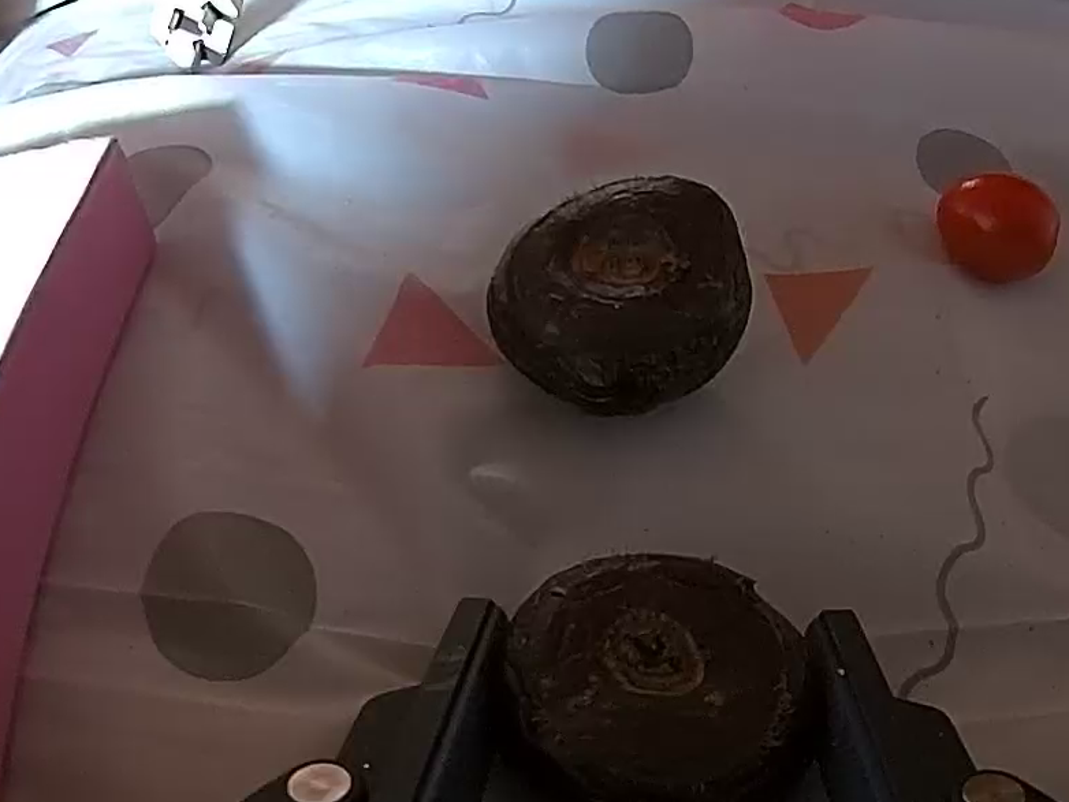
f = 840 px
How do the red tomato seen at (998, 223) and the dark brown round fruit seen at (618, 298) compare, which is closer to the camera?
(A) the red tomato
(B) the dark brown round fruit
(B) the dark brown round fruit
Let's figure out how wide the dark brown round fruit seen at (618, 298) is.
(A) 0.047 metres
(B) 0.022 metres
(A) 0.047 metres
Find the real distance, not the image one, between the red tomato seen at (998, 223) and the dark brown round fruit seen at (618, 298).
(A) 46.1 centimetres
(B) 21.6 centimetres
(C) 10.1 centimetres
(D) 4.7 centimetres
(C) 10.1 centimetres
